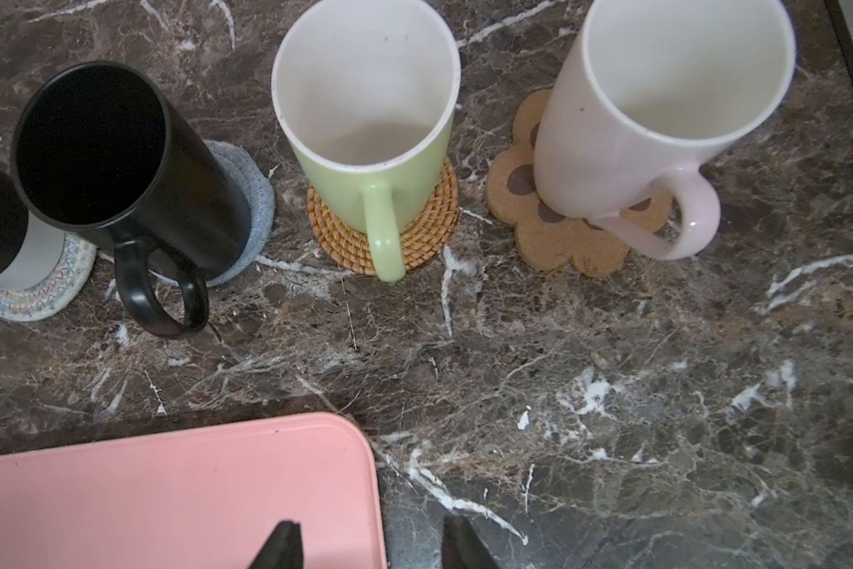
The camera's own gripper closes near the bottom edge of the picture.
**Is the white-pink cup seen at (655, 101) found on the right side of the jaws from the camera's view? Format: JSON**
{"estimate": true}

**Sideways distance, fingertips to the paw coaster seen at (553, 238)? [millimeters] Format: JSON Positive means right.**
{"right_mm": 118}

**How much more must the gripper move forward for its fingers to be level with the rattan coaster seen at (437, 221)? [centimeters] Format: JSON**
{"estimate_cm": 20.2}

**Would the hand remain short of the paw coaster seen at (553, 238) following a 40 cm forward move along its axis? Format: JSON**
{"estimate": false}

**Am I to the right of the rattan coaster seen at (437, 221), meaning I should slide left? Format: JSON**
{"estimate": false}

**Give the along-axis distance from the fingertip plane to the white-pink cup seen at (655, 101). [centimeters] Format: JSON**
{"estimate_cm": 17.7}

